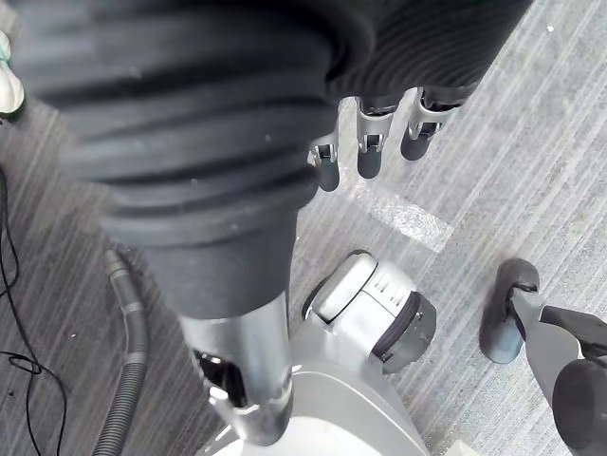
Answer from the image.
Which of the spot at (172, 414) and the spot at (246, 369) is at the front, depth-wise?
Weighing the spot at (172, 414) against the spot at (246, 369) for camera distance, the nearer is the spot at (246, 369).
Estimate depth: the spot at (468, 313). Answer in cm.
Relative to the camera, the spot at (468, 313) sits at a depth of 57.3 centimetres.
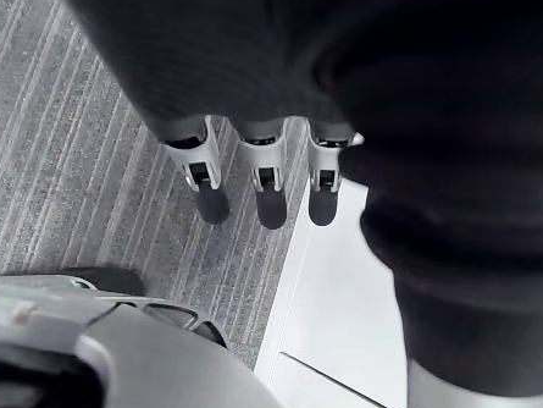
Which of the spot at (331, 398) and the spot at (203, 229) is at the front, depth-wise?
Weighing the spot at (331, 398) against the spot at (203, 229) for camera distance, the nearer is the spot at (331, 398).
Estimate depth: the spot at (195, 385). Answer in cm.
Relative to the camera, the spot at (195, 385) sits at a depth of 6.7 centimetres.
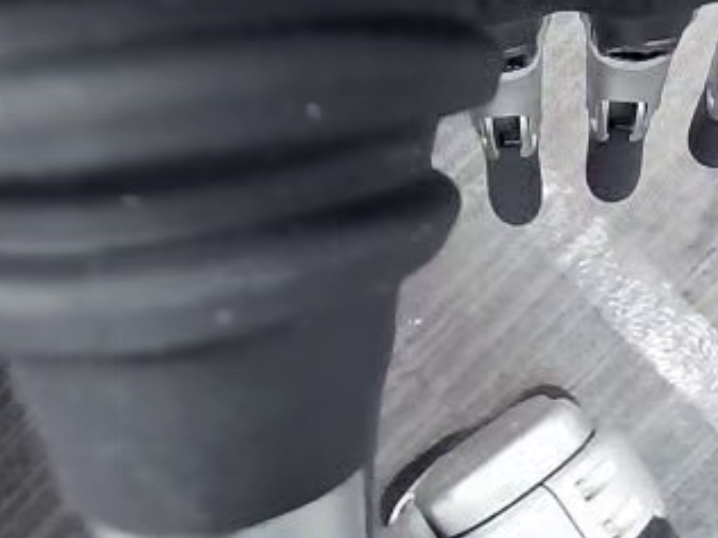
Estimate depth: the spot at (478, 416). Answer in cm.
Relative to the camera, the spot at (478, 416) sits at a depth of 58.8 centimetres.
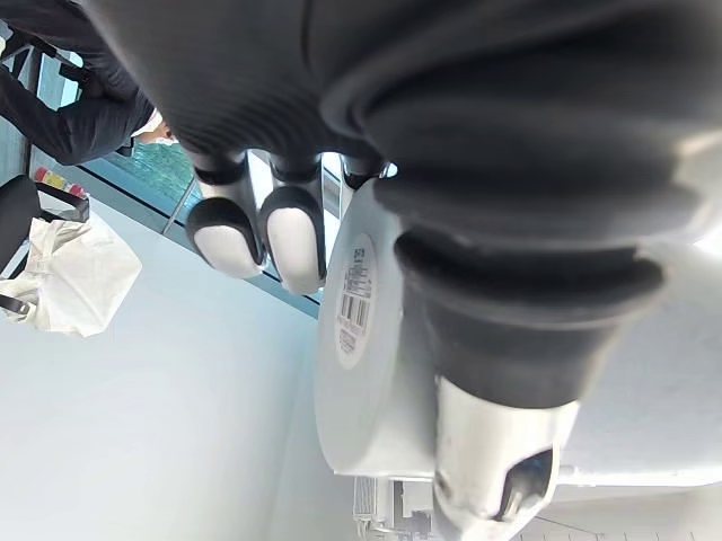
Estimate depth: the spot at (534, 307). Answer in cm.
Relative to the camera, the spot at (534, 307) sits at a depth of 5.2 centimetres.
